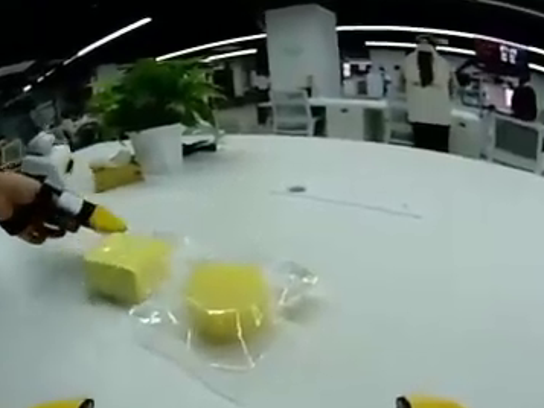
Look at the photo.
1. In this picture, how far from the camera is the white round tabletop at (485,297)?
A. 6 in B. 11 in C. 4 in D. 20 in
B.
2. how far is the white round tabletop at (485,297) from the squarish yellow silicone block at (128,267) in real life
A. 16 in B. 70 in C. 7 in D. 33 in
A.
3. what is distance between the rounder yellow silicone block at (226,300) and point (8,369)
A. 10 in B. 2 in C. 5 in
A.
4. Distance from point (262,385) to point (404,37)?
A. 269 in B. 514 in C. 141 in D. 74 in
A.
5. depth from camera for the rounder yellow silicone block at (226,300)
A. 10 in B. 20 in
A.
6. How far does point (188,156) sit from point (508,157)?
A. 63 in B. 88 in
B.
